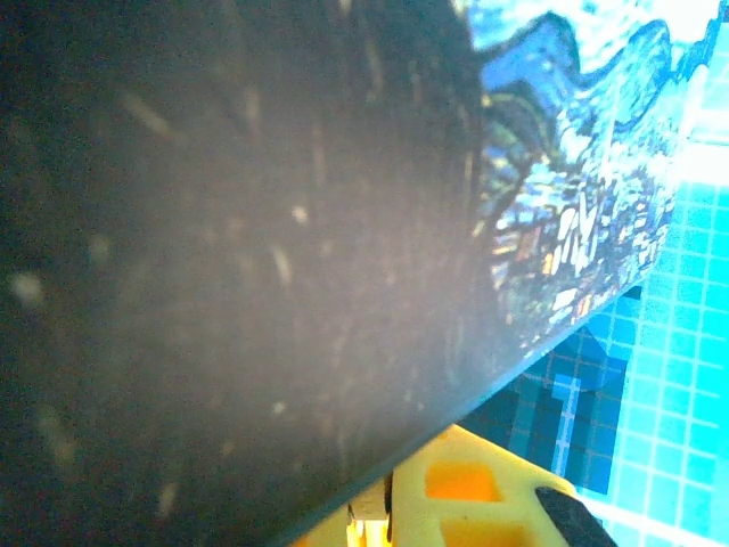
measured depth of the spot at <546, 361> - 0.623 meters
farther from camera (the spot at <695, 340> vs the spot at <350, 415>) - The spot at <695, 340>
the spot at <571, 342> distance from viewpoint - 0.623 meters
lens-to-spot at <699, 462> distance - 0.547 meters
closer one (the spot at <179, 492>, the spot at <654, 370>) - The spot at <179, 492>
